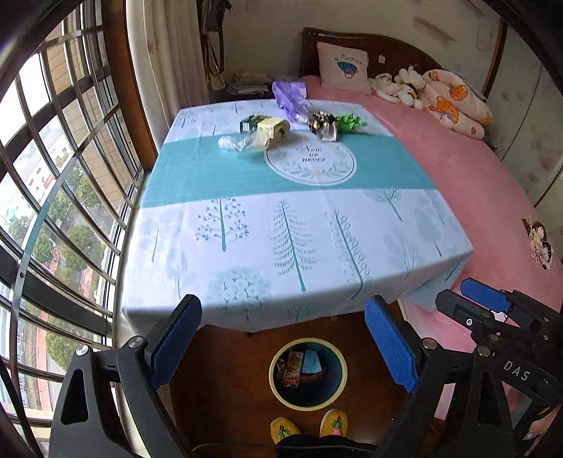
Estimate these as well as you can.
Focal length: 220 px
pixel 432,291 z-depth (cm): 43
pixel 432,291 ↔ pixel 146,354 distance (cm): 58
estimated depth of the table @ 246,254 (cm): 30
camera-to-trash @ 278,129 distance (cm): 43
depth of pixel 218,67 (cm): 92
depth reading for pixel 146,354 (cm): 7
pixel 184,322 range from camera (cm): 10
